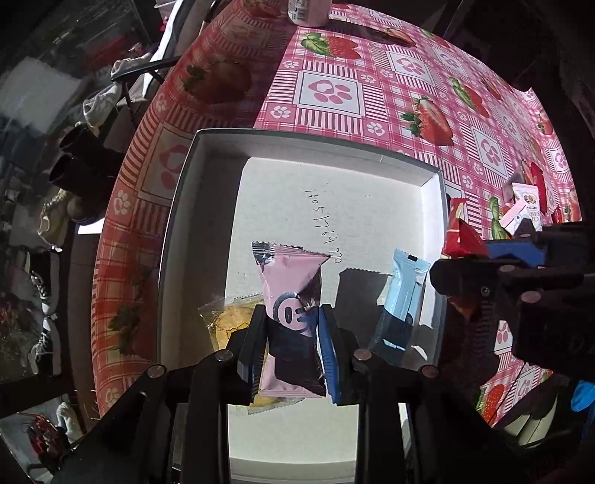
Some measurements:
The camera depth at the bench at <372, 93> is 21.7 centimetres.
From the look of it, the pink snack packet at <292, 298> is 11.1 centimetres from the camera.
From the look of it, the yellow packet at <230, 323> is 15.8 centimetres from the camera.
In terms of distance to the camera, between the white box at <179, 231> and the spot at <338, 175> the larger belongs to the spot at <338, 175>.
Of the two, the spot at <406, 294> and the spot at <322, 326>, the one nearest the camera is the spot at <322, 326>.
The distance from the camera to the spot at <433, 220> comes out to 17.9 centimetres.
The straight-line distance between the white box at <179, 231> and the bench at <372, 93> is 26.2 centimetres.
